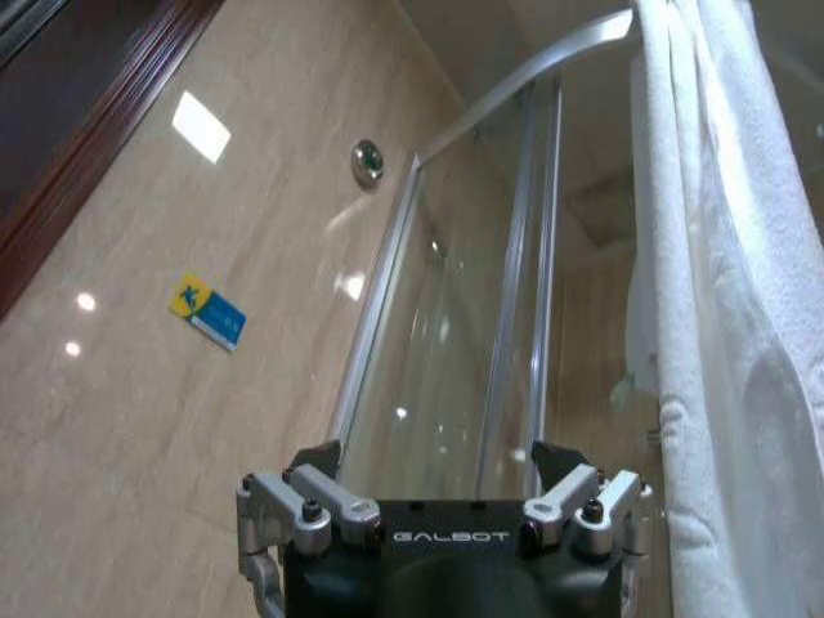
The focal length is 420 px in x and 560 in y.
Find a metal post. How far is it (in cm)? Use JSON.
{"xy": [502, 353], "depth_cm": 64.5}
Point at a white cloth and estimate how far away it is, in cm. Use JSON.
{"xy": [730, 256], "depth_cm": 43.6}
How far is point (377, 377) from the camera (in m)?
0.89
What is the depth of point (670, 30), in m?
0.69
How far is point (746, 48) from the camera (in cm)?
60.6
